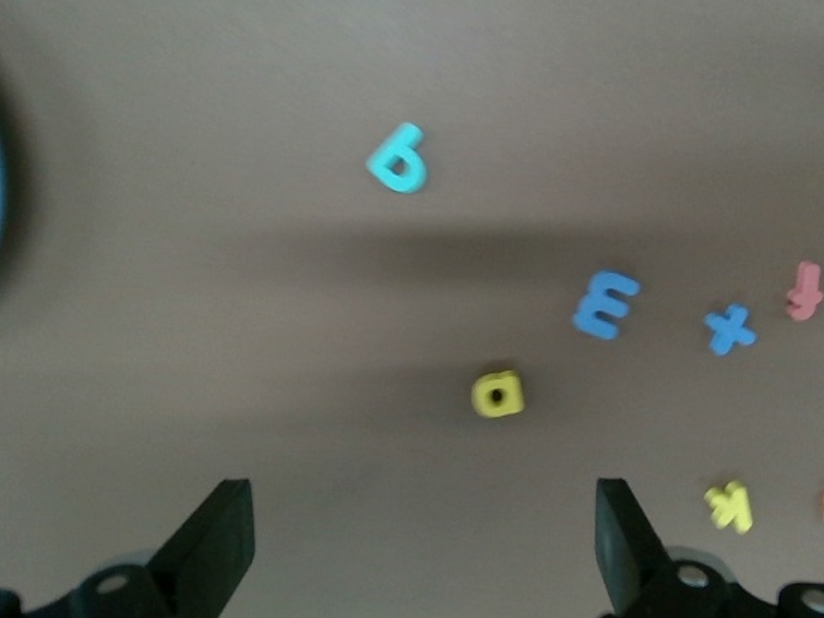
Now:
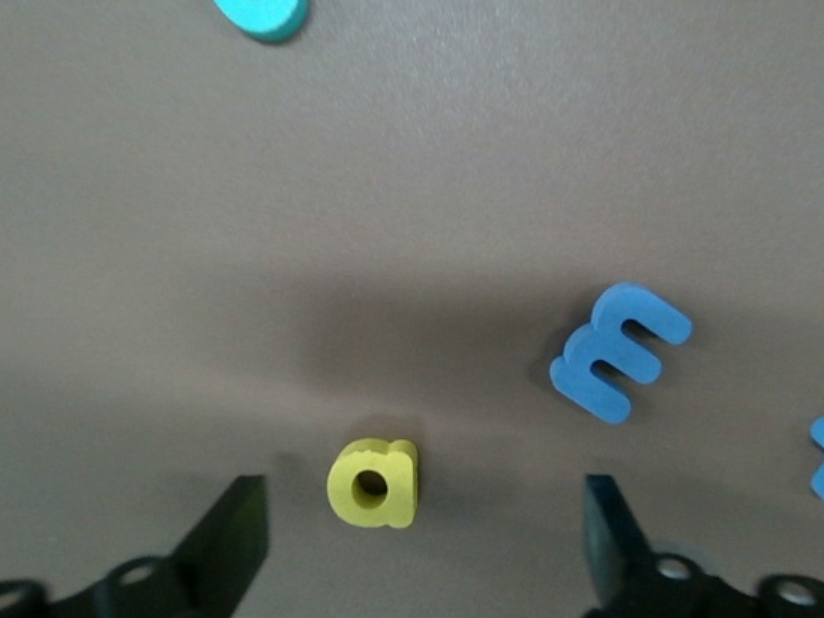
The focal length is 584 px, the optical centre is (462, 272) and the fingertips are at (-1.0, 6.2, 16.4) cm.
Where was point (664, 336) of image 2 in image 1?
[627, 293]
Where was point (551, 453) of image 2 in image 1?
[582, 360]
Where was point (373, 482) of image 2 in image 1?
[497, 393]
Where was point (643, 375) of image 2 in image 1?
[620, 313]
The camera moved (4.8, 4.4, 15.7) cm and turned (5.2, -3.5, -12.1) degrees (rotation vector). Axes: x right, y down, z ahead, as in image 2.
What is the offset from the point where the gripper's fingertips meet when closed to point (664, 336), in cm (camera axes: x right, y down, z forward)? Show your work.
Match in image 1: (627, 293)
Lens distortion: small
With the camera's turn undone = (627, 293) rotated by (-5.2, 3.5, 12.1) degrees = (654, 386)
Parallax in y = 386 - 336 = 50 px
Pixels from centre = 386 - 272 = 114 px
Depth = (focal length · move down - pixels from centre · move ahead) / parallax = (584 · 4.4 - 114 · 15.7) / 50 = (2569.6 - 1789.8) / 50 = 779.8 / 50 = 15.6 cm
Right of the camera = (x - centre x) · depth / focal length = (664 - 462) · 15.6 / 584 = 5.4 cm
Down from the camera = (y - centre y) · depth / focal length = (336 - 272) · 15.6 / 584 = 1.7 cm
From the fingertips = (right, down, depth) - fingertips = (5.4, 1.7, 15.6) - (-1.0, 6.2, 16.4) = (6.4, -4.5, -0.8) cm
Between the fingers? no
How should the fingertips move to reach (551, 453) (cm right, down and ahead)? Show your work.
Match in image 1: (582, 360)
Lens distortion: small
With the camera's turn undone = (582, 360) rotated by (-5.2, 3.5, 12.1) degrees = (595, 444)
Parallax in x = 595 - 551 = 44 px
Pixels from centre = 595 - 462 = 133 px
Depth = (focal length · move right - pixels from centre · move ahead) / parallax = (584 · 4.8 - 133 · 15.7) / 44 = (2803.2 - 2088.1) / 44 = 715.1 / 44 = 16.3 cm
Right of the camera = (x - centre x) · depth / focal length = (551 - 462) · 16.3 / 584 = 2.5 cm
Down from the camera = (y - centre y) · depth / focal length = (453 - 272) · 16.3 / 584 = 5.1 cm
From the fingertips = (right, down, depth) - fingertips = (2.5, 5.1, 16.3) - (-1.0, 6.2, 16.4) = (3.5, -1.1, -0.1) cm
Between the fingers? maybe
